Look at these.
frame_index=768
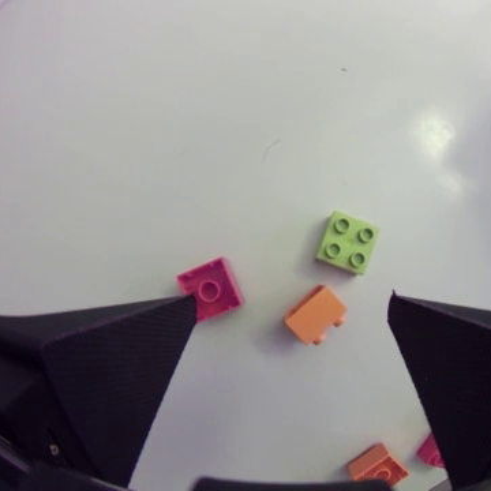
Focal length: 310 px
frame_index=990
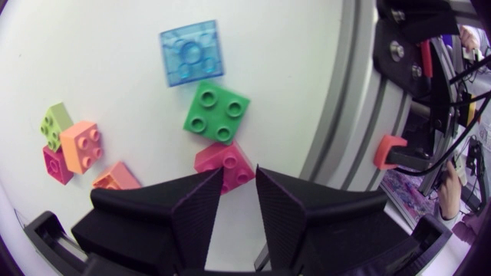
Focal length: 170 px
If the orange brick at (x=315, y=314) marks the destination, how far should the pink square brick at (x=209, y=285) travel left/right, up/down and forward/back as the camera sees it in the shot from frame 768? 0.063m to the right, 0.013m down, 0.013m back
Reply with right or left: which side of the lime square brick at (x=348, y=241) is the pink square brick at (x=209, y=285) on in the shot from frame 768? Left
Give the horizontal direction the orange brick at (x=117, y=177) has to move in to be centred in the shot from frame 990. Right
